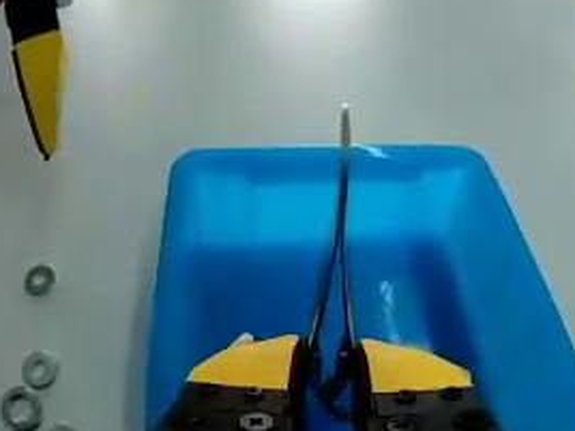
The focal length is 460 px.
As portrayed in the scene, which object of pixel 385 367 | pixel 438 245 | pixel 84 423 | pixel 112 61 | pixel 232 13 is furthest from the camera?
pixel 232 13

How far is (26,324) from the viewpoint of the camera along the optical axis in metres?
0.170

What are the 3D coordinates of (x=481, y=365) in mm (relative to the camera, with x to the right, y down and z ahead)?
(73, 61, 159)

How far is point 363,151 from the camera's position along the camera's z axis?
0.171 m

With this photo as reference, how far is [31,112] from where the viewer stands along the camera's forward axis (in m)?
0.165

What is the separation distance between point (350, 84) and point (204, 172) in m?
0.163

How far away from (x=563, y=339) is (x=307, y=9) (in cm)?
33.9

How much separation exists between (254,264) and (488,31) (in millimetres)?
320

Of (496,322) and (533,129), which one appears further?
(533,129)

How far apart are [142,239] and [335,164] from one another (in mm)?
97

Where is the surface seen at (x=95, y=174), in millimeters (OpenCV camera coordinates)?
(-104, -19, 229)

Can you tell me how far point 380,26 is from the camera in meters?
0.352

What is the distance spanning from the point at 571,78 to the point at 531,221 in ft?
0.621

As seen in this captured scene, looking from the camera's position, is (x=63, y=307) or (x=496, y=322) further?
(x=63, y=307)

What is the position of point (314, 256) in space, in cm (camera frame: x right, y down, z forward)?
(1.1, 1.8, 19.8)

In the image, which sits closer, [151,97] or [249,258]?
[249,258]

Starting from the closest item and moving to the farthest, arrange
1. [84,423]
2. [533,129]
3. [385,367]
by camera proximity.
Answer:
1. [385,367]
2. [84,423]
3. [533,129]

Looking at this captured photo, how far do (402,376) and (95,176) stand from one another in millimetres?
192

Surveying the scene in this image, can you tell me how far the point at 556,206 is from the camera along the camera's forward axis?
0.732ft

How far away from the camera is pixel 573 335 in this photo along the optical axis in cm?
17.2

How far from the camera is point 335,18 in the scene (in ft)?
1.170

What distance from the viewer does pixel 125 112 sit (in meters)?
0.264

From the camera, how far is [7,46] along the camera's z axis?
0.318 m
